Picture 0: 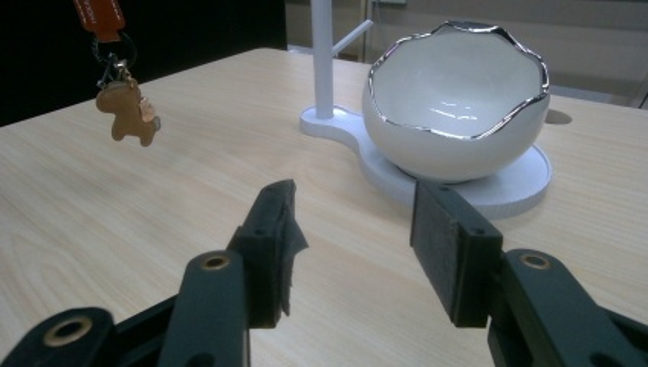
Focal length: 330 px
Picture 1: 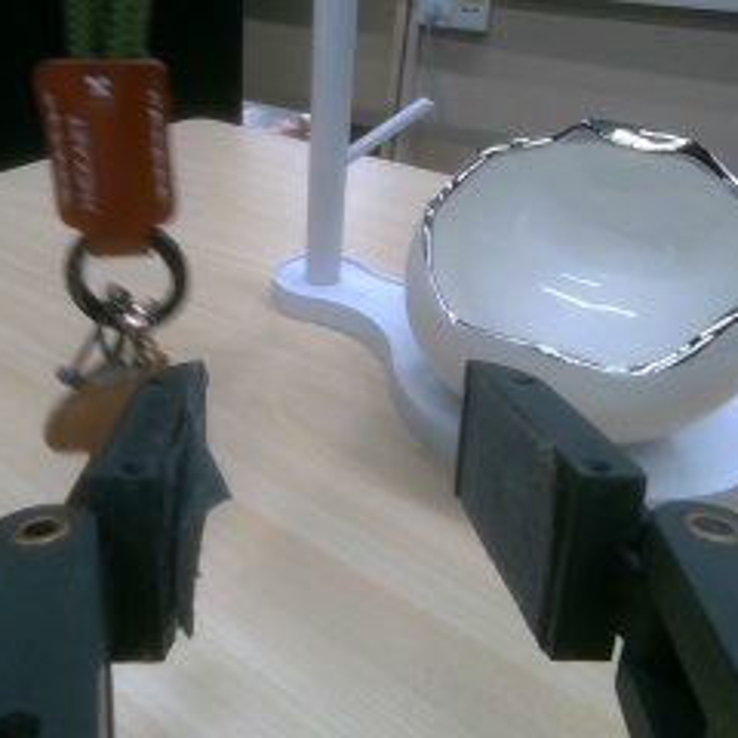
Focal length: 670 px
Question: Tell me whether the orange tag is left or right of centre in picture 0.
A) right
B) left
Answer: B

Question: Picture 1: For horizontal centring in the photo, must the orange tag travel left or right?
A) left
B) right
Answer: B

